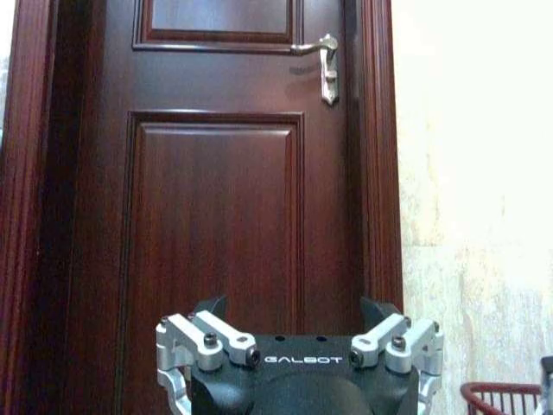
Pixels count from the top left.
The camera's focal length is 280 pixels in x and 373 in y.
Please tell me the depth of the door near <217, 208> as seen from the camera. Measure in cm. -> Around 68.1 centimetres.
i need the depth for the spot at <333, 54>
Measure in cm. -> Close to 71.9 centimetres.
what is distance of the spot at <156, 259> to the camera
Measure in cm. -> About 66.3 centimetres from the camera.
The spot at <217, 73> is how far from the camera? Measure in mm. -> 709 millimetres, roughly.
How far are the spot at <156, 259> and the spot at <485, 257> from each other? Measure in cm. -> About 73.0 centimetres.
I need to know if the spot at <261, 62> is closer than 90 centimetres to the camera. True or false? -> true
